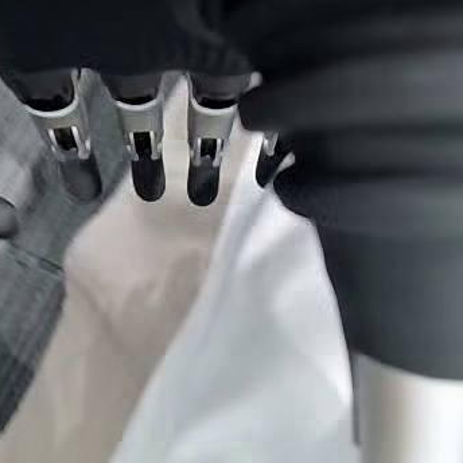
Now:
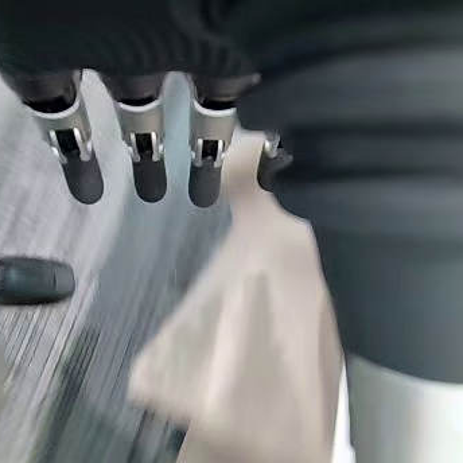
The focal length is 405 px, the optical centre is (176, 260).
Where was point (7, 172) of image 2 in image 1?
out of view
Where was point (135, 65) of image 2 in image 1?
on the gripper
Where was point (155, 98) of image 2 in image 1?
on the gripper
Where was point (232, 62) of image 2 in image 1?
on the gripper
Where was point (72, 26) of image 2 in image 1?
on the gripper
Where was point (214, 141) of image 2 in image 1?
on the gripper
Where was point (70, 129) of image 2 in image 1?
on the gripper
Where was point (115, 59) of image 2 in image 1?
on the gripper
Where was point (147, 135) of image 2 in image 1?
on the gripper
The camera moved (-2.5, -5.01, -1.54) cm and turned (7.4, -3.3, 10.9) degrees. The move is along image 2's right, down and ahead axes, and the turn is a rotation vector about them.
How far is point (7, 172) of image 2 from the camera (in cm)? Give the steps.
Same point in image 1: out of view, so can't triangulate
Depth by eye ≈ 60.9 cm
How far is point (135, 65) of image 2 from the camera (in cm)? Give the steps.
Same point in image 1: it moves with the camera, so can't triangulate
Depth by eye ≈ 8.1 cm
